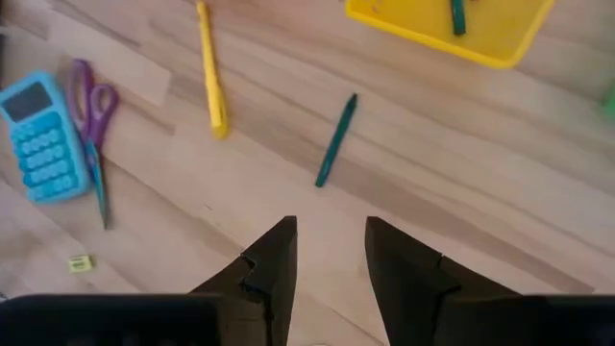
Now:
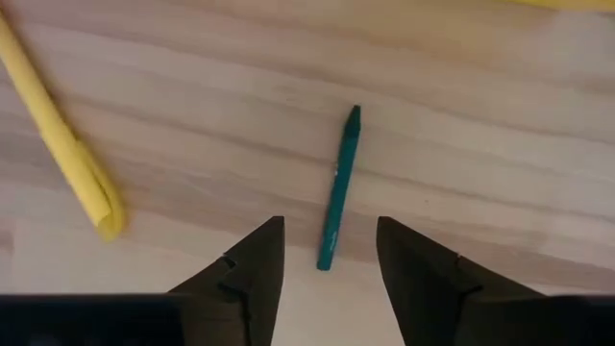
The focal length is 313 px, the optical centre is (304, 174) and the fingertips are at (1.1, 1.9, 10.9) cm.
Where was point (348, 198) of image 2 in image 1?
[340, 147]
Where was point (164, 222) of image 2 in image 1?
[244, 138]
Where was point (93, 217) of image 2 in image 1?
[213, 123]
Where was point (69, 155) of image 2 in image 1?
[213, 91]
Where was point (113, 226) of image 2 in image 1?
[221, 133]
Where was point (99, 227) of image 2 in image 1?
[214, 130]
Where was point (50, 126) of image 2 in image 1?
[209, 75]
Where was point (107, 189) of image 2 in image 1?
[223, 114]
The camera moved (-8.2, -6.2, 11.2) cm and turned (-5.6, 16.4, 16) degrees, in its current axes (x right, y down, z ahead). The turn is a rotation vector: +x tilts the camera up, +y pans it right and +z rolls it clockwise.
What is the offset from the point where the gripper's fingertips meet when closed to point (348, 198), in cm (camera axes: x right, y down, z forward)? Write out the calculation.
Same point in image 1: (340, 147)
Lens distortion: small
Without the rotation = (340, 147) rotated by (5.6, -16.4, -16) degrees = (237, 119)
Shift in x = 237 - 348 = -111 px
Pixels from centre = 237 - 304 = -67 px
Depth = (focal length * move right - pixels from centre * move ahead) / shift = (313 * (-8.2) - (-67) * 11.2) / (-111) = (-2566.6 - (-750.4)) / (-111) = -1816.2 / (-111) = 16.4 cm
Right of the camera = (x - centre x) * depth / focal length = (348 - 304) * 16.4 / 313 = 2.3 cm
Down from the camera = (y - centre y) * depth / focal length = (198 - 174) * 16.4 / 313 = 1.3 cm
Offset = (right, down, depth) - fingertips = (2.3, 1.3, 16.4) - (1.1, 1.9, 10.9) = (1.2, -0.6, 5.5) cm
If I closed now, would that point be between the fingertips? no
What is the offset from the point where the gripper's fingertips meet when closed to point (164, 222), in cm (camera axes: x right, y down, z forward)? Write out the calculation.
Same point in image 1: (244, 138)
Lens distortion: small
Without the rotation = (244, 138) rotated by (5.6, -16.4, -16) degrees = (129, 135)
Shift in y = 135 - 222 = -87 px
Pixels from centre = 135 - 174 = -39 px
Depth = (focal length * move down - pixels from centre * move ahead) / shift = (313 * (-6.2) - (-39) * 11.2) / (-87) = (-1940.6 - (-436.8)) / (-87) = -1503.8 / (-87) = 17.3 cm
Right of the camera = (x - centre x) * depth / focal length = (164 - 304) * 17.3 / 313 = -7.7 cm
Down from the camera = (y - centre y) * depth / focal length = (222 - 174) * 17.3 / 313 = 2.7 cm
Offset = (right, down, depth) - fingertips = (-7.7, 2.7, 17.3) - (1.1, 1.9, 10.9) = (-8.8, 0.8, 6.4) cm
If I closed now, would that point be between the fingertips? no
